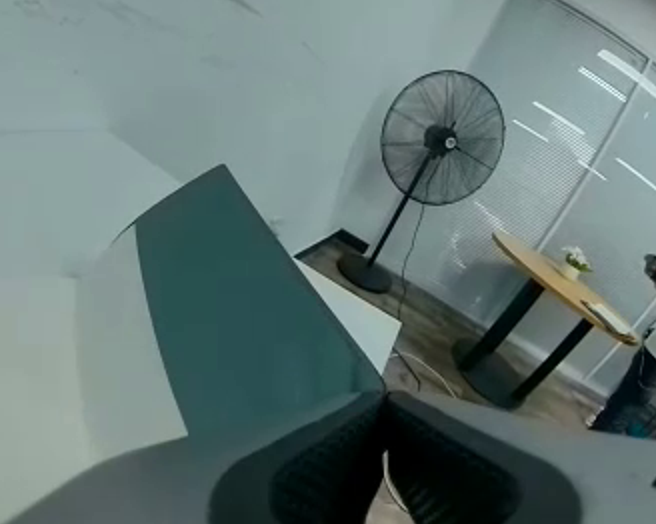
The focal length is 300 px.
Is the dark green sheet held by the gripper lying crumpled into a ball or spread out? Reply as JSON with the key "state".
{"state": "spread out"}
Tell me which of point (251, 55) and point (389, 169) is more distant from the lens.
Looks like point (389, 169).
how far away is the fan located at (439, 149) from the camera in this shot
Looks like 162 centimeters.
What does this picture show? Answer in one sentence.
A gripper's dark fingers are next to a dark green sheet in a white-walled room with a black standing fan and a wooden-topped table holding a small pot of flowers.
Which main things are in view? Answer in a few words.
Green sheet, standing fan, wooden-topped table, potted flowers, gripper
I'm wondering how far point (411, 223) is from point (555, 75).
Roughly 152 centimeters in a straight line.
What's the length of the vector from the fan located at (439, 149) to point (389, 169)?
About 33 centimeters, straight-line.
